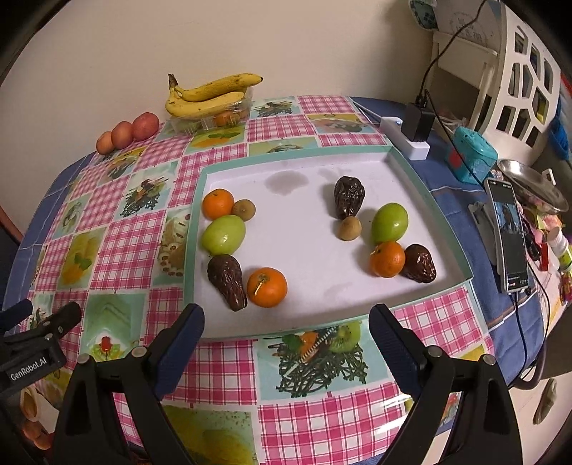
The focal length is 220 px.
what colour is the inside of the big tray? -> The inside of the tray is white.
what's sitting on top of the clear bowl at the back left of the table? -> Those are bananas.
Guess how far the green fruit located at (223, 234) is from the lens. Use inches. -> 8.0
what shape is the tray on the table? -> It's a rectangle with rounded corners.
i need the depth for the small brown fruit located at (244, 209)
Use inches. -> 9.3
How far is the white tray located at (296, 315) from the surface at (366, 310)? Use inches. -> 2.6
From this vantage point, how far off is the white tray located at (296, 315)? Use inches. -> 7.6
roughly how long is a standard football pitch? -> About 105 metres
